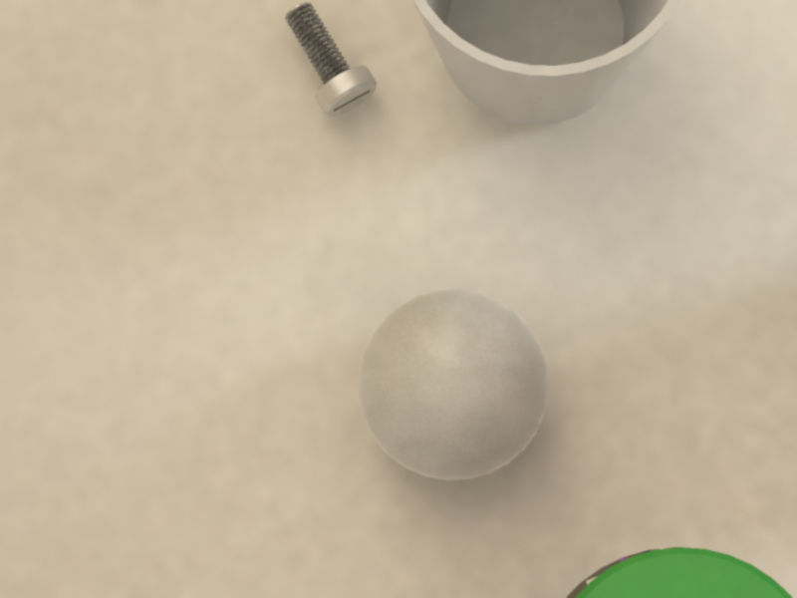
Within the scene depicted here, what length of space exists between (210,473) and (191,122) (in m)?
0.112

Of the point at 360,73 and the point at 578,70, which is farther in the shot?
the point at 360,73

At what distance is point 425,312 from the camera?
0.975m

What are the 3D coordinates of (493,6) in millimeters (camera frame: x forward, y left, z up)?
(1047, -30, 92)

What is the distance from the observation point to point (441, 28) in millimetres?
956

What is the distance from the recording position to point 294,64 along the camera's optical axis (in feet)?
3.435

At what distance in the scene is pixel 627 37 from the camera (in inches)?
40.82

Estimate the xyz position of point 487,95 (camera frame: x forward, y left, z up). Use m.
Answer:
(1.008, -0.027, 0.061)

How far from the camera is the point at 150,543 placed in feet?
3.311

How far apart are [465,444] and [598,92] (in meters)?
0.119

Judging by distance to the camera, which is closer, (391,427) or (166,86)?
(391,427)

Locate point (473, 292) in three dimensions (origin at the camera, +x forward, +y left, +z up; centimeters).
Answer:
(98.8, -2.2, 0.2)

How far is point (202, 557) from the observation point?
3.308 ft

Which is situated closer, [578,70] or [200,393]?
[578,70]

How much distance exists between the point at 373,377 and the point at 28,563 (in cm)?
12.3

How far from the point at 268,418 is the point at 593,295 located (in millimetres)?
107

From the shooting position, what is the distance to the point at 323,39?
40.74 inches

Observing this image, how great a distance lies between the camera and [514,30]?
1045mm

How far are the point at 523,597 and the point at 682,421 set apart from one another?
2.88 inches

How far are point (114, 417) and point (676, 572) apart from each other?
8.58 inches

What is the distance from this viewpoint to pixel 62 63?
1047 mm
